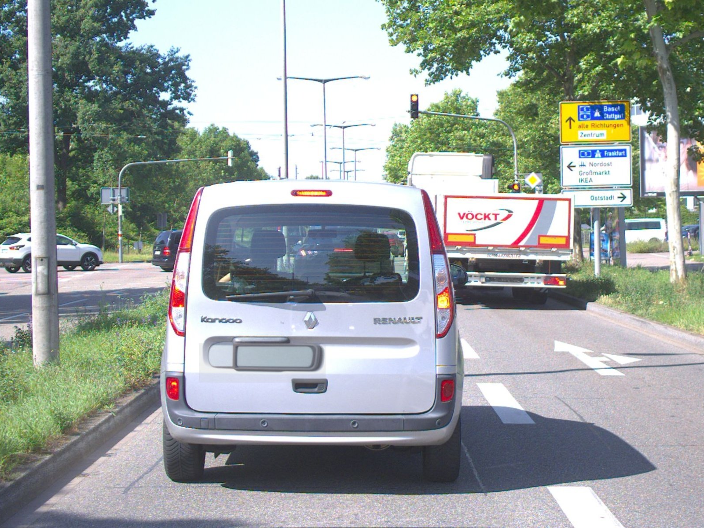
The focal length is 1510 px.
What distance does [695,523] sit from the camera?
8.01 m

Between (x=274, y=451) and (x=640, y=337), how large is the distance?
584 inches

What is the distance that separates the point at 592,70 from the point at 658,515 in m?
37.9

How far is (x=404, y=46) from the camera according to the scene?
4348cm

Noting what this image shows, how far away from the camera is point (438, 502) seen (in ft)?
27.8

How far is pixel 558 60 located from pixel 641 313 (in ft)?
67.8

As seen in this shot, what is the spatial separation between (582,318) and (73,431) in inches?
734

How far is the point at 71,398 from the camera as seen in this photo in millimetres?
11059

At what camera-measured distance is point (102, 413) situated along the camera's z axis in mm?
10972

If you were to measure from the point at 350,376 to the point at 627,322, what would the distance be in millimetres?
18143

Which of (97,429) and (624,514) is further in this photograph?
(97,429)

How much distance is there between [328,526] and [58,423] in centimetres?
259

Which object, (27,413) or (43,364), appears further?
(43,364)

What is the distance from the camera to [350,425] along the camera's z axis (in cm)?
806

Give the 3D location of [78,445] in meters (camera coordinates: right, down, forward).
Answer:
(-1.74, 1.15, 9.58)

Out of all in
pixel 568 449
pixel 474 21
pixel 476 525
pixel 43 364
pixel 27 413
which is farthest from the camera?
pixel 474 21

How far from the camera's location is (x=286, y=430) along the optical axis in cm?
804

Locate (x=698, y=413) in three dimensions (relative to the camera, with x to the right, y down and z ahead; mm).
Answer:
(2963, 1272, 12892)

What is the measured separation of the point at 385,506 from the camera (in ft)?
27.6

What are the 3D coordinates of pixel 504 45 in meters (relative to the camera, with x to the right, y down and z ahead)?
(4.52, -6.40, 44.57)

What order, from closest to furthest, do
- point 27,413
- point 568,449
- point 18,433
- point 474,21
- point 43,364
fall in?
point 18,433, point 27,413, point 568,449, point 43,364, point 474,21

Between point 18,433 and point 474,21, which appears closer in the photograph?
point 18,433

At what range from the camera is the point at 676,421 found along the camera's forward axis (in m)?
12.2
